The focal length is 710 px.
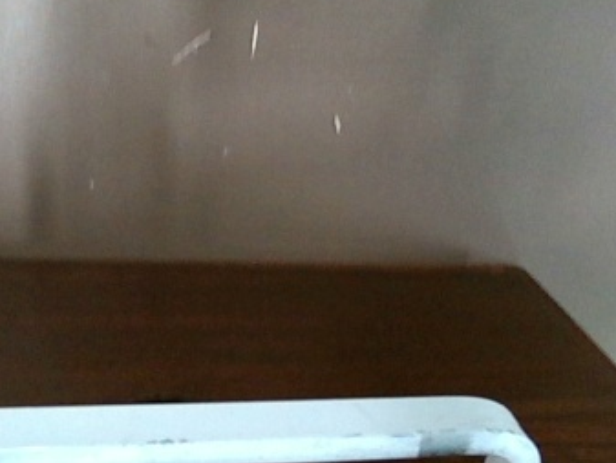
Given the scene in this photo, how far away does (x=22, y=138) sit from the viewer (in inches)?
10.10

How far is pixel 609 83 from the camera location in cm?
30.4

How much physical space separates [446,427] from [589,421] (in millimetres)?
96

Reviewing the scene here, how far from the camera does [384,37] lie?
0.27 m

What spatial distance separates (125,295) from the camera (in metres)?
0.26

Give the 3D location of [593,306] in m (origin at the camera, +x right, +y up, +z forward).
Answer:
(0.141, -0.037, 0.360)

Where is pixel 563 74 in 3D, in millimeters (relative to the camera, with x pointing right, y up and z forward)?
(103, 63, 297)

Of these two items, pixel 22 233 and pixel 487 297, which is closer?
pixel 22 233

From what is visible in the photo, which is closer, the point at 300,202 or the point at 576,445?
the point at 576,445

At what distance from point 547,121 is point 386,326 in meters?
0.11

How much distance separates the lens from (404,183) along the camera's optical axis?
11.97 inches

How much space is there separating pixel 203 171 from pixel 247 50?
5.0 cm

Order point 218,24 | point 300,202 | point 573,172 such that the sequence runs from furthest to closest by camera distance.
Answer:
point 573,172 → point 300,202 → point 218,24

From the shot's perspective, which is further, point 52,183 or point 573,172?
point 573,172

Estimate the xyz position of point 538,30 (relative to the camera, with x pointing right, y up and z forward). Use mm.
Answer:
(89, 78, 286)

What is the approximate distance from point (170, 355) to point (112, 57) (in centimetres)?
10.8

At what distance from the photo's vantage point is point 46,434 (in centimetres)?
14.1

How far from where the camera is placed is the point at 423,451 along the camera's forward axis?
165mm

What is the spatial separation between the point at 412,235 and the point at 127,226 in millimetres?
124

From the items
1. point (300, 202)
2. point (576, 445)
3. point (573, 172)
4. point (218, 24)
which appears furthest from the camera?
point (573, 172)

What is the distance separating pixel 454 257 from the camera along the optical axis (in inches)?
12.91

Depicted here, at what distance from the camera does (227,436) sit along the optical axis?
15.0 cm

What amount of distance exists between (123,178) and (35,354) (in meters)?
0.08
